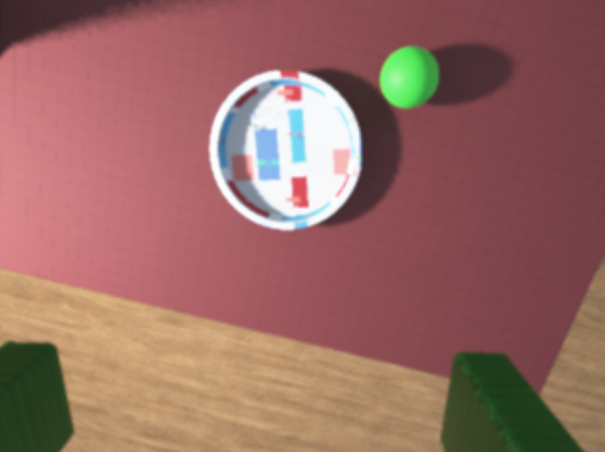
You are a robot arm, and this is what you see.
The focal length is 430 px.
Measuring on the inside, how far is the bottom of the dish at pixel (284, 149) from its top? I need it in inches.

About 0.6 inches

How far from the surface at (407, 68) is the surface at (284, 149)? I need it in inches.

About 4.3 inches

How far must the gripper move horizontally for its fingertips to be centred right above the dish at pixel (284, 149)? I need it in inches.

About 2.0 inches

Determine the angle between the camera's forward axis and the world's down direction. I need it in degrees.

About 13 degrees

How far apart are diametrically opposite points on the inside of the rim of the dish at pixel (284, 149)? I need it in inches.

About 4.2 inches

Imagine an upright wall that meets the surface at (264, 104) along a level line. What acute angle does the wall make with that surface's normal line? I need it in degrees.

About 1 degree

